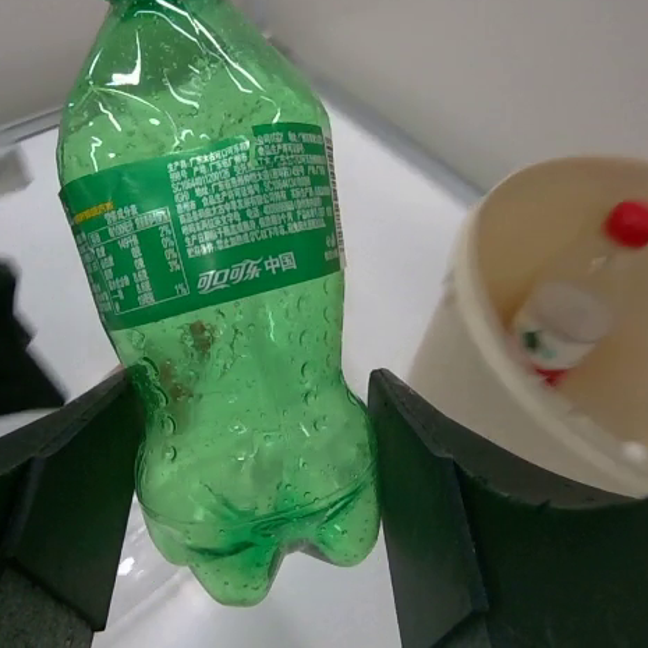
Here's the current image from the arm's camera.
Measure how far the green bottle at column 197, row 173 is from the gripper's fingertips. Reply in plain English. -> From the end effector fingertips to the green bottle at column 197, row 173 it is 6 centimeters.
